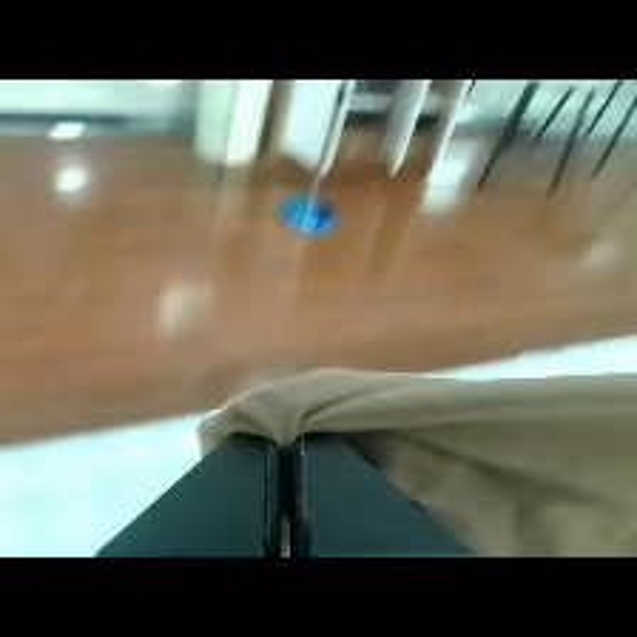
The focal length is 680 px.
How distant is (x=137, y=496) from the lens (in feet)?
2.558

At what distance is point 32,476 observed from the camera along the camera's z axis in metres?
0.771

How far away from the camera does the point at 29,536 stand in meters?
0.717

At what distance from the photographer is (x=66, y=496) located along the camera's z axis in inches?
29.96

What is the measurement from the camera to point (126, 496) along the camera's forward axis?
0.777 m

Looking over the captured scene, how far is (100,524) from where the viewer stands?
74.4cm

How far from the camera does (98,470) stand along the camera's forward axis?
0.795 m

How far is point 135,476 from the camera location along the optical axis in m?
0.800

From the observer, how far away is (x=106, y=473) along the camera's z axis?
794 mm
